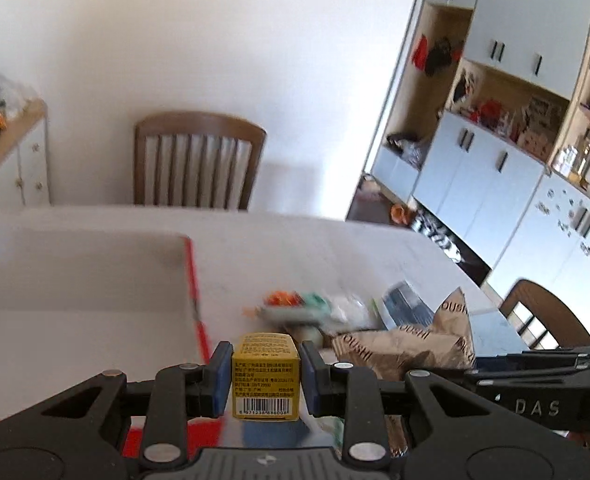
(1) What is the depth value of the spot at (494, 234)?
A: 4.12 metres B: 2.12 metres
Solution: B
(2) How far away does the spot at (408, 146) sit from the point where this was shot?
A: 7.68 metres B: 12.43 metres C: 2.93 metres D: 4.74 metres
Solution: C
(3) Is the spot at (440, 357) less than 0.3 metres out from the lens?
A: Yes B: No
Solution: A
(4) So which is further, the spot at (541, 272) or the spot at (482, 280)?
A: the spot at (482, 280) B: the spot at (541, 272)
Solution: A
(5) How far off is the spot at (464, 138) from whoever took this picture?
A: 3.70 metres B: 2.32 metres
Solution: B
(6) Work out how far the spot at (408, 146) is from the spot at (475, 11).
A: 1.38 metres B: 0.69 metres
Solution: A
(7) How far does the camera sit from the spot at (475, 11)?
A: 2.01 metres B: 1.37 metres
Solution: A
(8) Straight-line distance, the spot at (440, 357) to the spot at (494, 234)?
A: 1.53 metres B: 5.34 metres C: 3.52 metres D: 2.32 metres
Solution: D
